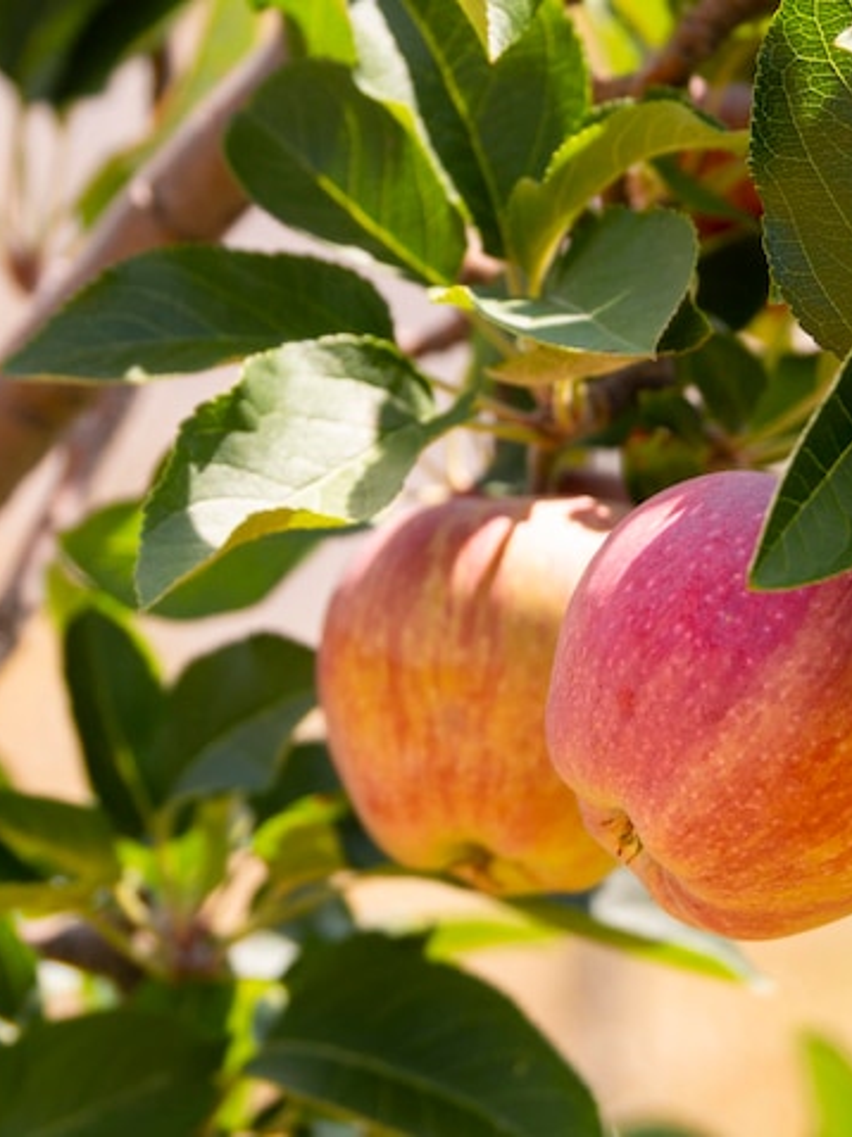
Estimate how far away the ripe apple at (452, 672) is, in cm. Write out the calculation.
Edge pixels: (484, 496), (484, 891)
Real size ≈ 7.3 cm
Apparent size = 891 − 496 = 395 px
Focal length ≈ 4350 px
Distance from the camera = focal length × real size / apparent size = 4350 × 7.3 / 395 = 80.4 cm
